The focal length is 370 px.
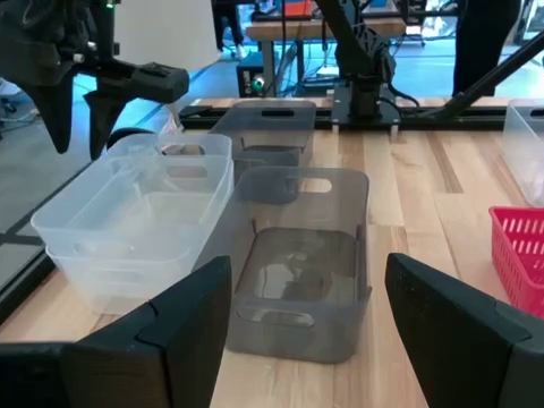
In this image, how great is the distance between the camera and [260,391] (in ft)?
0.96

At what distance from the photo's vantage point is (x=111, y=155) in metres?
0.43

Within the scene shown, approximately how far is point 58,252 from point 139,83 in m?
0.16

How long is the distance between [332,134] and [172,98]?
0.45 meters

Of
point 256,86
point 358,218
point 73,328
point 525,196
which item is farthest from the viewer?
point 256,86

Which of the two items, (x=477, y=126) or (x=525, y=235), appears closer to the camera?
(x=525, y=235)

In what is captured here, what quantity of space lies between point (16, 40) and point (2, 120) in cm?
366.5

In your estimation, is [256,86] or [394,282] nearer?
[394,282]

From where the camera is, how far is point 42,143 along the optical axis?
2.82 meters

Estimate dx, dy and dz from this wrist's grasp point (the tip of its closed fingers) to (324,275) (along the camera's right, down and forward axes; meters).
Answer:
(0.046, 0.057, 0.285)

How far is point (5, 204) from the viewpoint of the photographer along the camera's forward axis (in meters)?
2.11

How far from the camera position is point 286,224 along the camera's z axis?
0.47 metres

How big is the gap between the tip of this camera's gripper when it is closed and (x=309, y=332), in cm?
19.2

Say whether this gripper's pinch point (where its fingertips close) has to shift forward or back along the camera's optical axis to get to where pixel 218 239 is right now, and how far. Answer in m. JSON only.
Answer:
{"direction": "forward", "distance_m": 0.232}

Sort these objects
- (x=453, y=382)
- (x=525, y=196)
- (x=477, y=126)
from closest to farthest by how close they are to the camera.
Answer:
(x=453, y=382) → (x=525, y=196) → (x=477, y=126)

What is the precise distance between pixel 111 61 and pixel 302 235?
277 millimetres

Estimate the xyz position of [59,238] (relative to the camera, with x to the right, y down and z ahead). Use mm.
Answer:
(-179, 29, 308)

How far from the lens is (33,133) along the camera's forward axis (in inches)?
117.54

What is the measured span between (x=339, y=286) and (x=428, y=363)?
0.999 ft

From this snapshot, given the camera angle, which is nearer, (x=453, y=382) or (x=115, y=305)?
(x=453, y=382)

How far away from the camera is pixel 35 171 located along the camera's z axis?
7.962 feet

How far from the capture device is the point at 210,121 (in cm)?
75.4

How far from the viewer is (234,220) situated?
1.271ft

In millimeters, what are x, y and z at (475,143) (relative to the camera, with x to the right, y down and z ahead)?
(358, -107, 640)

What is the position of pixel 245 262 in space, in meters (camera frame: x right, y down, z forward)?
(-0.030, 0.066, 0.418)

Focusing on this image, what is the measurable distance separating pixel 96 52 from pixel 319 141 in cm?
45.2

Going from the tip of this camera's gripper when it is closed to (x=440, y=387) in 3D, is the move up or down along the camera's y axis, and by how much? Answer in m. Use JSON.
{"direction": "down", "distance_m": 0.019}
